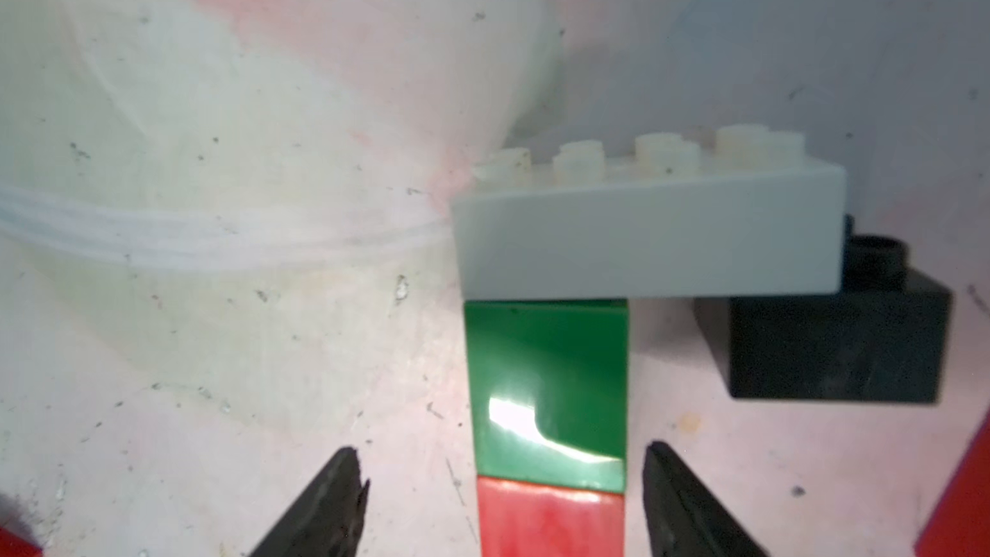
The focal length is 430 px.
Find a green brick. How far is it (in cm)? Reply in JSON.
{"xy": [547, 350], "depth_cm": 8.2}
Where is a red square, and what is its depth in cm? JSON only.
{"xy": [552, 532], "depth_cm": 9.1}
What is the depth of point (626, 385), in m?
0.081
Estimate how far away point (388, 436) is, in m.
0.141
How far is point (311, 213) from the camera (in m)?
0.125
